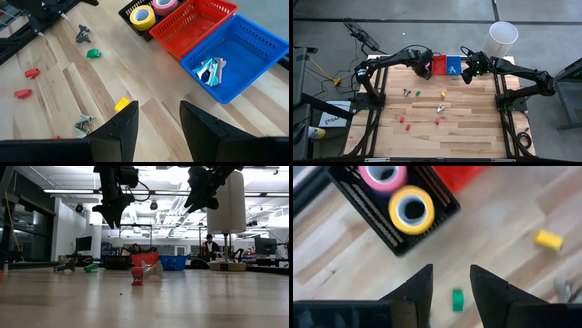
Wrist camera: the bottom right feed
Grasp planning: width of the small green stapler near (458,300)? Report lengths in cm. 1.9 cm
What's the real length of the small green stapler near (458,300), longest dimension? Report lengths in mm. 43 mm
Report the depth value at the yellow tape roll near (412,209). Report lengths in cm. 23.0 cm
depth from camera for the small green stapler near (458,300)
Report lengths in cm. 25.1 cm
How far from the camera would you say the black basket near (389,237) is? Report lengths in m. 0.213 m
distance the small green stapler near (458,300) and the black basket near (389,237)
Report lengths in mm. 153 mm
